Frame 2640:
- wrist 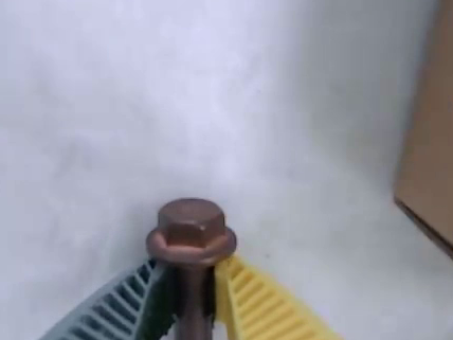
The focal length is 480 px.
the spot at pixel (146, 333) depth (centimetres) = 9.6
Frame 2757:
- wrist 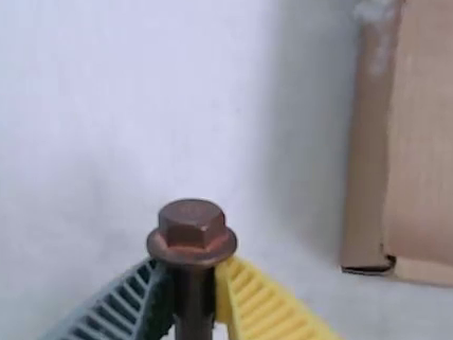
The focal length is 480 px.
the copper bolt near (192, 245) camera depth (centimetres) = 10.7
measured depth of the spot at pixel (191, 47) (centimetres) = 18.8
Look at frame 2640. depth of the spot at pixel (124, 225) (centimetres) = 12.7
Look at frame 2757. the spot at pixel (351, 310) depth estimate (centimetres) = 16.5
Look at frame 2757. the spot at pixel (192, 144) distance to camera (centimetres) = 17.7
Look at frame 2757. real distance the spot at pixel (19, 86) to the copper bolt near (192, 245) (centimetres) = 11.1
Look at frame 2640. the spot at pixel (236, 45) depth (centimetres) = 12.0
